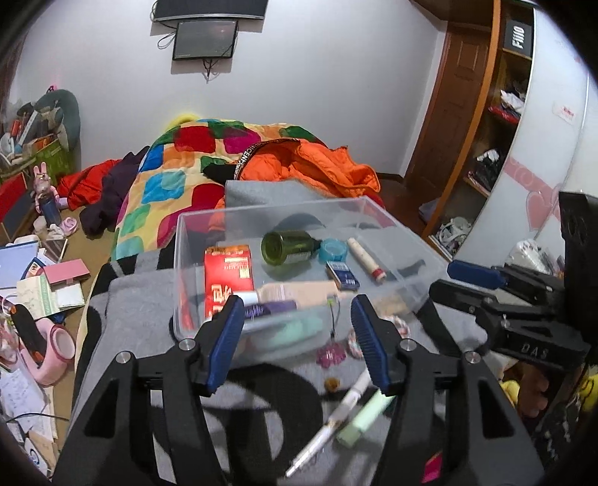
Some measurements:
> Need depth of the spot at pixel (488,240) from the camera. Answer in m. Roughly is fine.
1.00 m.
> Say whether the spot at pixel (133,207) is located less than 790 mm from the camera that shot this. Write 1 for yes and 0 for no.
1
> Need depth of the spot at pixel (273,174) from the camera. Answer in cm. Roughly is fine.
52 cm.
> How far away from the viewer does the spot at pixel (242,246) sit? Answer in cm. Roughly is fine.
27 cm.
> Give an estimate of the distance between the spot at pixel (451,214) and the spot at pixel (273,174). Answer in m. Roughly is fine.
1.44 m.
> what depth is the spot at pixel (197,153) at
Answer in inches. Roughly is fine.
26 in.
